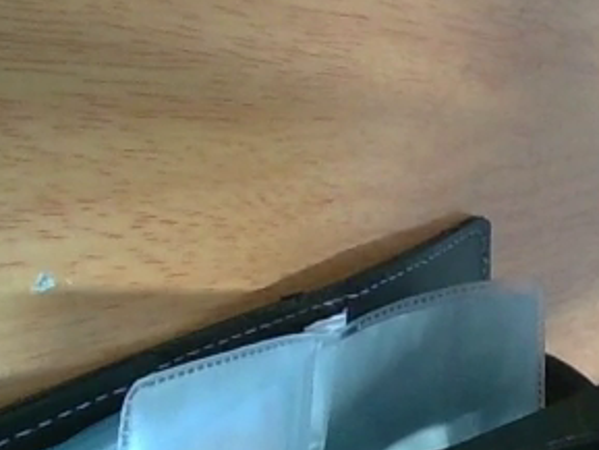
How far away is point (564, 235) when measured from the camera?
9.42 inches

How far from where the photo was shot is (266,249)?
144 mm

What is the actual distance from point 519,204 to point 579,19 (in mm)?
55

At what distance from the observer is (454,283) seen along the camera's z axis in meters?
0.187

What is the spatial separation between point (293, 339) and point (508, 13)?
0.330ft

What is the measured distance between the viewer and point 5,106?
0.348 feet

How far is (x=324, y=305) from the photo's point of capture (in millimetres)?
151

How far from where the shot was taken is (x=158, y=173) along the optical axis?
0.125 meters

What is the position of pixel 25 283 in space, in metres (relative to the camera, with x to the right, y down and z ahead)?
(-0.035, 0.008, 0.112)

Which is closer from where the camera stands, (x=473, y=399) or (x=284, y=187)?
(x=284, y=187)

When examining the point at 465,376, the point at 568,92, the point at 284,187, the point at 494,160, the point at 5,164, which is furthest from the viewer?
the point at 568,92

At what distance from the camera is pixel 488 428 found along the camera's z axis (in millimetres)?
175

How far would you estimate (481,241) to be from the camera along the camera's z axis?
0.637ft

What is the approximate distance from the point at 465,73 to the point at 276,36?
0.060 meters

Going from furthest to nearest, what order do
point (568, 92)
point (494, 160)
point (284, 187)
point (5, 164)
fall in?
point (568, 92) > point (494, 160) > point (284, 187) > point (5, 164)

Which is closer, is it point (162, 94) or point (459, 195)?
point (162, 94)

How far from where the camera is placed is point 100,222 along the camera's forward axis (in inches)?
4.67

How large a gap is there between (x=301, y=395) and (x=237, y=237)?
3.0cm

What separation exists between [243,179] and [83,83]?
0.032m

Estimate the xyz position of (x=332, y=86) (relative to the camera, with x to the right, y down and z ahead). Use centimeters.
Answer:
(0.6, -2.5, 14.9)

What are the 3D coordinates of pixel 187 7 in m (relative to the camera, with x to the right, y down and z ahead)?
(-0.016, -0.031, 0.124)

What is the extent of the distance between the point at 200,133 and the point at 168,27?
0.016 m

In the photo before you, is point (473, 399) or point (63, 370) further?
point (473, 399)
